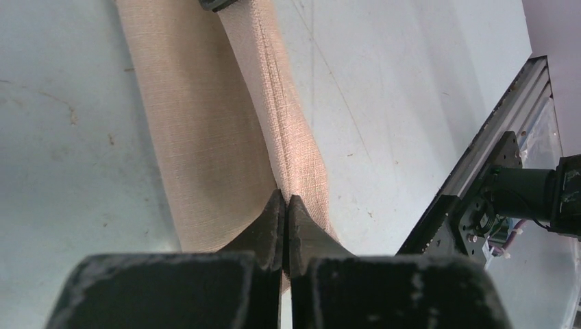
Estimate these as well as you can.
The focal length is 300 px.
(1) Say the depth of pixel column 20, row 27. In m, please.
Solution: 0.126 m.
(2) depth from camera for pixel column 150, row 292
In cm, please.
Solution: 3.1 cm.
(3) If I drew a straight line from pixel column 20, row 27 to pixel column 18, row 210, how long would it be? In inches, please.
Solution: 3.1 in.
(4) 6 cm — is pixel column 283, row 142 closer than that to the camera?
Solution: No.
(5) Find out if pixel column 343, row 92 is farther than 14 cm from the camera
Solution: Yes.
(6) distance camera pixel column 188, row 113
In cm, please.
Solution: 16.2 cm.
